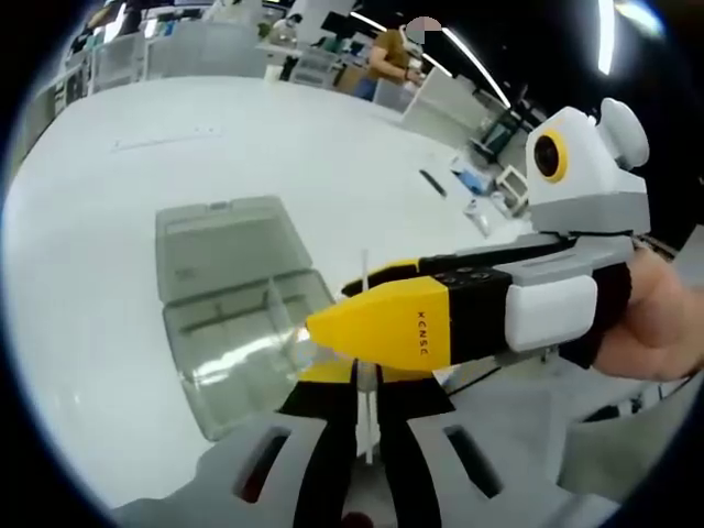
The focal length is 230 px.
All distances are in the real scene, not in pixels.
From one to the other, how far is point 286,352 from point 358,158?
485mm

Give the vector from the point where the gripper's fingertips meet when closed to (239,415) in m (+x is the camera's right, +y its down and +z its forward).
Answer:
(-0.108, 0.092, 0.029)

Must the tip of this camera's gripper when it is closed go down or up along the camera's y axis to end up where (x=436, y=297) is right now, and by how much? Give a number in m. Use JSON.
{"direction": "up", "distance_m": 0.040}

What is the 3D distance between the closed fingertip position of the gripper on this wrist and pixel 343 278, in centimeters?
18.5

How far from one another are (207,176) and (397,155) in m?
0.580

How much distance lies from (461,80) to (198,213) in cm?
548.2

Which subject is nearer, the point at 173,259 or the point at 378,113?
the point at 173,259

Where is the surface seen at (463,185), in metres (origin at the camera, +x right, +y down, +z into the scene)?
(0.419, -0.293, 0.866)

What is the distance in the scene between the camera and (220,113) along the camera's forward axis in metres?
0.427

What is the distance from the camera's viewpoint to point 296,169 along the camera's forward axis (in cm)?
40.8

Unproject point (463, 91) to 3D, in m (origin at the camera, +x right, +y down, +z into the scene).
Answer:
(0.563, -0.910, 0.963)

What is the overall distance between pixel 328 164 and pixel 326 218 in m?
0.174

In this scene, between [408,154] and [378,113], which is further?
[378,113]

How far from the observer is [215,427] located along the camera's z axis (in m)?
0.134

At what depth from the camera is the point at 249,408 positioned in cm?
16.2

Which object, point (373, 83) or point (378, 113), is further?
point (373, 83)

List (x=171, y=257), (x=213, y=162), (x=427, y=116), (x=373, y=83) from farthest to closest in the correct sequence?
(x=373, y=83) → (x=427, y=116) → (x=213, y=162) → (x=171, y=257)

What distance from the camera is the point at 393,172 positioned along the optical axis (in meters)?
0.595

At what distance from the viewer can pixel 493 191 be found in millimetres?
1016

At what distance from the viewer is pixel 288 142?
0.462 m

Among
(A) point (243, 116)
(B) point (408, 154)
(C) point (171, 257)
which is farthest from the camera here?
(B) point (408, 154)

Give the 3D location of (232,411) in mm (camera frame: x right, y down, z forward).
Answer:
(-116, 140, 152)

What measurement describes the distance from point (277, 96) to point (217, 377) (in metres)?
0.848

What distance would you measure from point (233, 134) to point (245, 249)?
0.323m

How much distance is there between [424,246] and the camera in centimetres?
44.1

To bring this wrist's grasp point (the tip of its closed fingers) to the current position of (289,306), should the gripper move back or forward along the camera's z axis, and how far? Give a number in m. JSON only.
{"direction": "forward", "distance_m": 0.122}

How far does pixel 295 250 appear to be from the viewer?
0.847 feet
